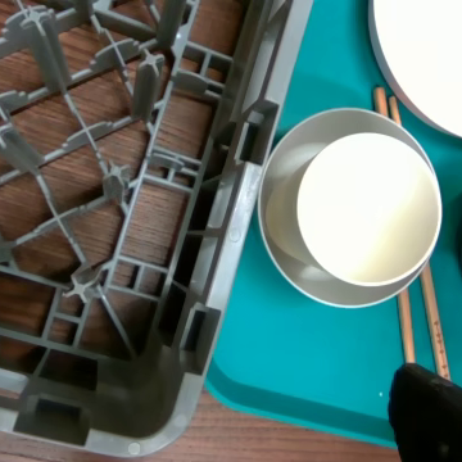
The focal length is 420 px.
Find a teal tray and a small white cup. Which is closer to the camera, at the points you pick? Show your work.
Teal tray: at (307, 361), depth ≈ 29.2 cm
Small white cup: at (352, 218), depth ≈ 20.8 cm
Depths: 20.8 < 29.2
Closer: small white cup
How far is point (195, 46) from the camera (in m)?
0.26
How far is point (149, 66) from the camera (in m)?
0.18
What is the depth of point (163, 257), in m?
0.27
